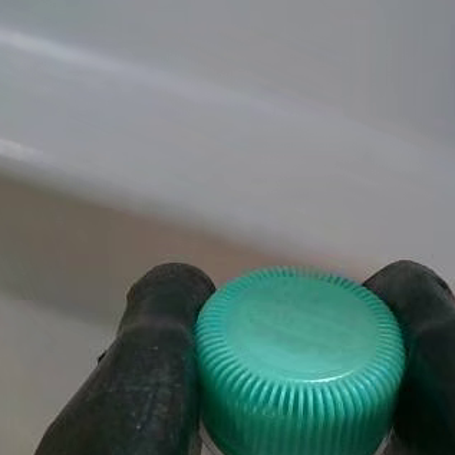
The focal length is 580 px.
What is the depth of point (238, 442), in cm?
7.6
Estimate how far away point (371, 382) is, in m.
0.074
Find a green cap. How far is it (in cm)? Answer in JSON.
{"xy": [299, 345], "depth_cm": 7.7}
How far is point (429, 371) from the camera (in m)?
0.071
